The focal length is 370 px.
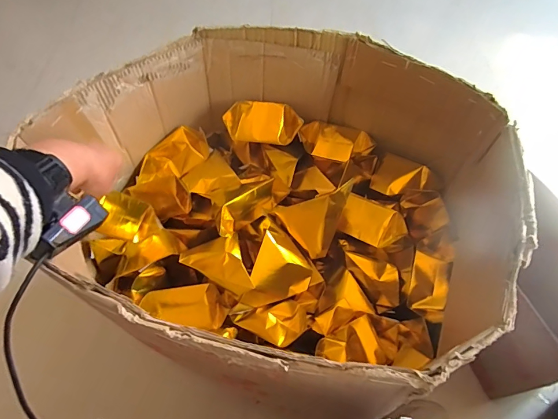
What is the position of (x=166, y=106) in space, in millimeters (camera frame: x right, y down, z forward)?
(-194, -177, 658)

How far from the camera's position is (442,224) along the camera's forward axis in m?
0.60

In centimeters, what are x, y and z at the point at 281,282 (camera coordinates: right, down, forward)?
(0.4, 11.2, 56.9)

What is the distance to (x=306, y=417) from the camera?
0.72m

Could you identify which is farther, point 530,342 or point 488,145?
point 530,342

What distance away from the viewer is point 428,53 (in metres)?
1.53

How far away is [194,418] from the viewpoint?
0.79 meters

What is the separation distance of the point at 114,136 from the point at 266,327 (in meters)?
0.39

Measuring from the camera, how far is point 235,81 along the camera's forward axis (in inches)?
26.59

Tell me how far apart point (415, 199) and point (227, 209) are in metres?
0.31

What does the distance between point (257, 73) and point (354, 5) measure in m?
1.34

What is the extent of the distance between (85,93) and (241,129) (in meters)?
0.26

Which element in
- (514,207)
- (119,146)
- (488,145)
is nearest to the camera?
(514,207)

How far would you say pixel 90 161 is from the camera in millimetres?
416

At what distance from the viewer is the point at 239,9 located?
167.5cm

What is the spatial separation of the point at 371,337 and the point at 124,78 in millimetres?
524

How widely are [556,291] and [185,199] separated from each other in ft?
2.34

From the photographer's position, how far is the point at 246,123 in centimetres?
69.4

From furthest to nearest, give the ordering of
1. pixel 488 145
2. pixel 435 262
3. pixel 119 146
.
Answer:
pixel 119 146
pixel 435 262
pixel 488 145

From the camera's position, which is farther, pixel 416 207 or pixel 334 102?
pixel 334 102

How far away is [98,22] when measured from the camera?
4.896ft

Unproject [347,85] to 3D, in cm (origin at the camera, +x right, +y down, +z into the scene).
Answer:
(12.1, -21.7, 65.4)
